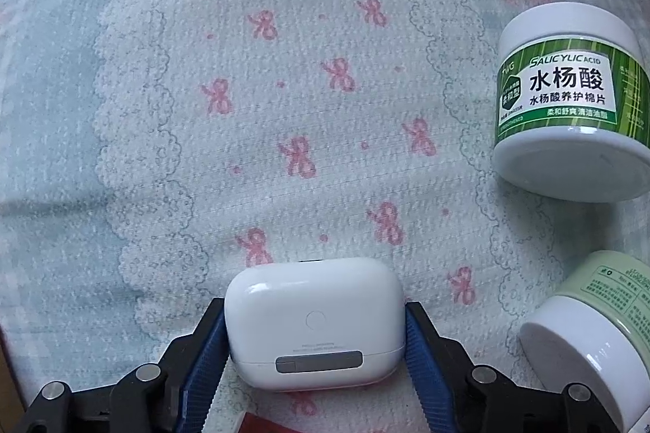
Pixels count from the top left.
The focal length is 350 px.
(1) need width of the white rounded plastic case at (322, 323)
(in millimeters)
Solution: I'd estimate 55 mm.
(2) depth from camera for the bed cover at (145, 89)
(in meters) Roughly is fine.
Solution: Its depth is about 0.14 m.
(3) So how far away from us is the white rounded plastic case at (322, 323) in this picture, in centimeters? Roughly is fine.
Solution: 10 cm, roughly.
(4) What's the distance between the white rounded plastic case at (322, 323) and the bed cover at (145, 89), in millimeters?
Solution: Best guess: 130 mm.
